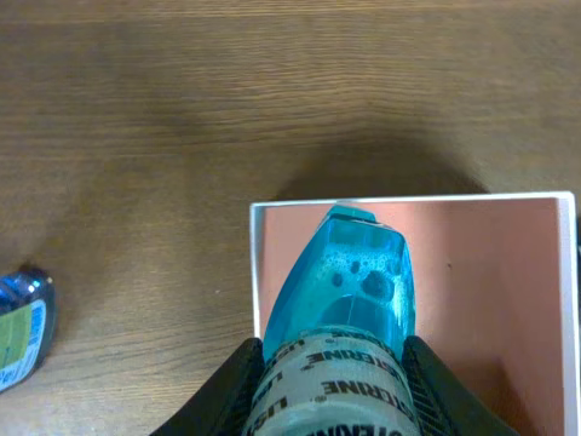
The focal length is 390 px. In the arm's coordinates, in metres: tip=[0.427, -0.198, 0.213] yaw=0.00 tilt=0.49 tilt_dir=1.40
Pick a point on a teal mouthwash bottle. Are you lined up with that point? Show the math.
Teal mouthwash bottle: pixel (349, 285)
Where the gripper would land: (333, 357)
Gap right in the image ≈ 0.004 m
Gap up in the image ≈ 0.017 m
Image right, in the arm's axes = (cos(yaw), sin(yaw)) = (cos(0.00), sin(0.00)) = (1.000, 0.000)
Image up, in the arm's axes = (-sin(yaw), cos(yaw)) = (0.000, 1.000)
Move = gap right × image right + gap up × image up = 0.004 × (1.000, 0.000) + 0.017 × (0.000, 1.000) = (0.004, 0.017) m
New position = tip + move = (0.427, -0.198) + (0.004, 0.017) = (0.431, -0.181) m
Length of the move = √(0.004² + 0.017²) = 0.017 m
Lined up (within 0.02 m)? 0.017 < 0.02, so yes
